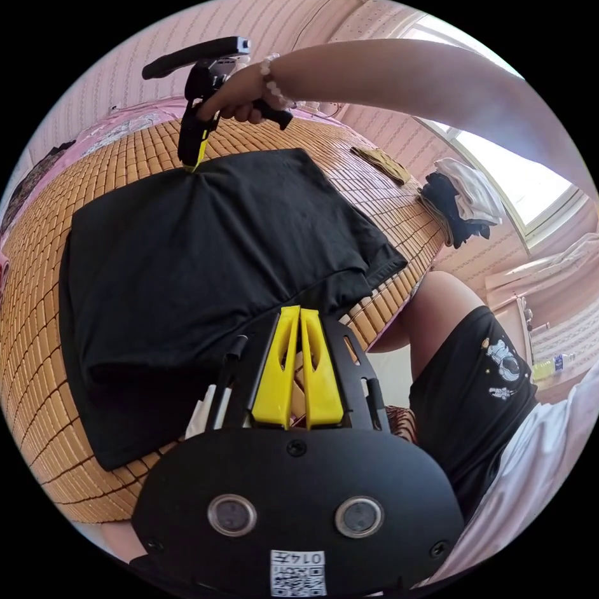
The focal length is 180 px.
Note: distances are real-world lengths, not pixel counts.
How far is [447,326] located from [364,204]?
0.31m

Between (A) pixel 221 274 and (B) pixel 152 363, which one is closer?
(B) pixel 152 363

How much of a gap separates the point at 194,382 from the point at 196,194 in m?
0.24

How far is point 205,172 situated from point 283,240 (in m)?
0.19

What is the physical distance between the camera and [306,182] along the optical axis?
0.31m

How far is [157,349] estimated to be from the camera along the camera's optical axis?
0.417 ft

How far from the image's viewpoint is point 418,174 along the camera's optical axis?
1.09 metres

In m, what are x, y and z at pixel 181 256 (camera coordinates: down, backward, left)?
(-0.047, -0.167, 0.127)

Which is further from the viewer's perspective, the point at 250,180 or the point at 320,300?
the point at 250,180

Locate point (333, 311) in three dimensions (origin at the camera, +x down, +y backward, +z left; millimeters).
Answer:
(14, -205, -39)

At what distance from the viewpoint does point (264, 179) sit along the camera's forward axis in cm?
27.4

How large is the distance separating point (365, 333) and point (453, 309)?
0.21 m

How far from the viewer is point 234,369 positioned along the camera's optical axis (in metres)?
0.07

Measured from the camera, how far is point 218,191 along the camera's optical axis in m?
0.22

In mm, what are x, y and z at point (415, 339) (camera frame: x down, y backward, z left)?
(81, -314, -237)

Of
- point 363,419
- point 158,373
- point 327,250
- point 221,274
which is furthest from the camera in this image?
point 327,250

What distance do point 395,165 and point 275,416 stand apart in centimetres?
99.4

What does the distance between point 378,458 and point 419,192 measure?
868mm

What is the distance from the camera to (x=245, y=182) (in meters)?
0.25

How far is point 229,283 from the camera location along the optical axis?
0.578 ft

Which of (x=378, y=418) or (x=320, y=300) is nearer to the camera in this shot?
(x=378, y=418)

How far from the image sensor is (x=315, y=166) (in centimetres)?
32.3

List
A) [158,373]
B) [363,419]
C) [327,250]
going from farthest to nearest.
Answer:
[327,250] → [158,373] → [363,419]
